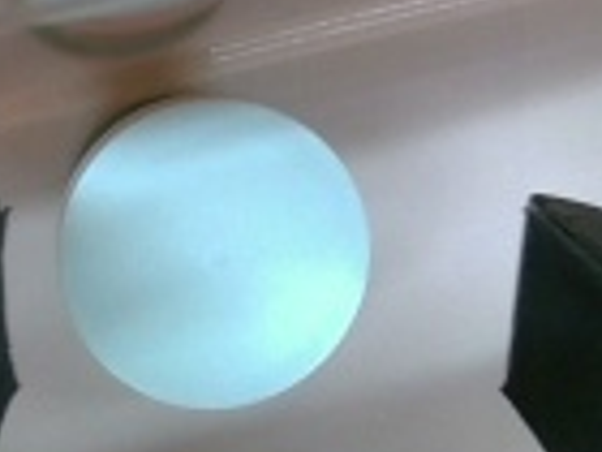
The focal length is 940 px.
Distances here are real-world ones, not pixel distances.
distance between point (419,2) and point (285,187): 7.3 centimetres
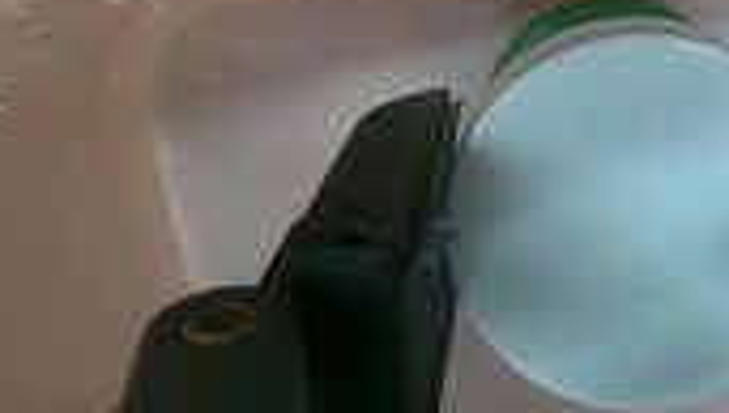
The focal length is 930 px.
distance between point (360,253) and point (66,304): 11.9 centimetres
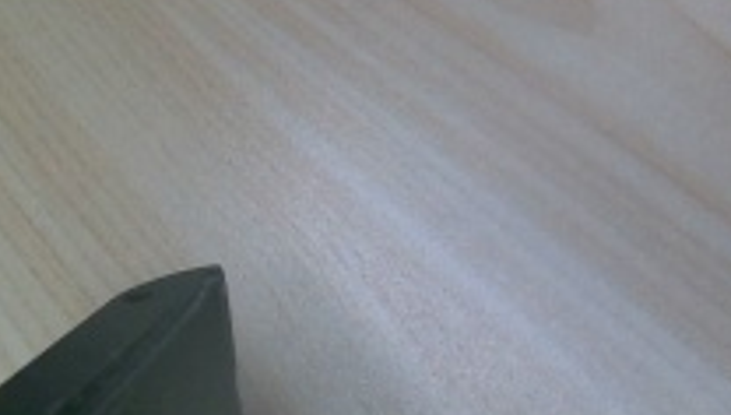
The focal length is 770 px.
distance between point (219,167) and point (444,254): 5.2 centimetres
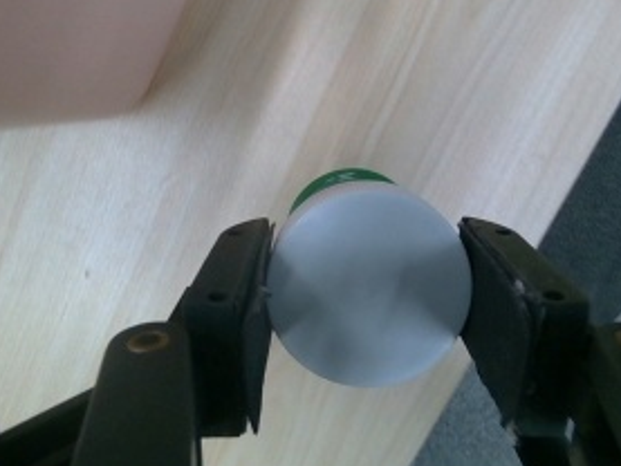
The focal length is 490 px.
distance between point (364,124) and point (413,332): 10.9 centimetres
